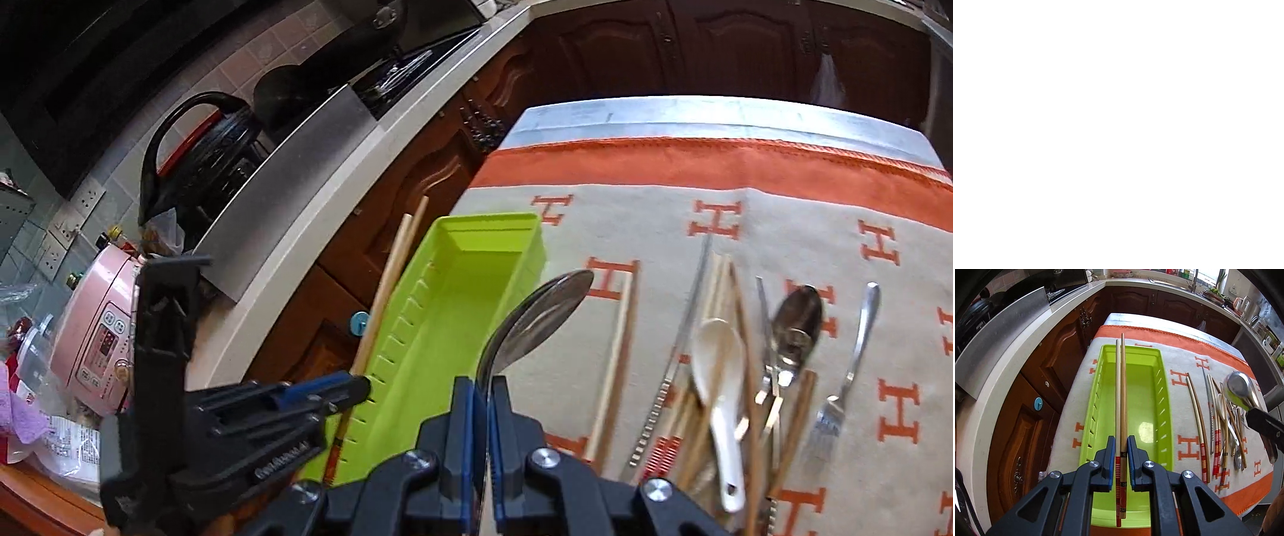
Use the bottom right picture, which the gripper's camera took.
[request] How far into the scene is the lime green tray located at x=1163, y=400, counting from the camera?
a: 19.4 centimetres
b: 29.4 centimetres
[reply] a
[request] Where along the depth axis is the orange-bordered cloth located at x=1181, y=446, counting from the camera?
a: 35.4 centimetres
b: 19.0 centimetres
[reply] b
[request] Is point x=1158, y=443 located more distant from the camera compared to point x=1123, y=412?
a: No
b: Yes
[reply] b
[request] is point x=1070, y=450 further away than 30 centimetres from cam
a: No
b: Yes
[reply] a
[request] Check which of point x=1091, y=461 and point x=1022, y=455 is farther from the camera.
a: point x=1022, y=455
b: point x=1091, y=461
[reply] a
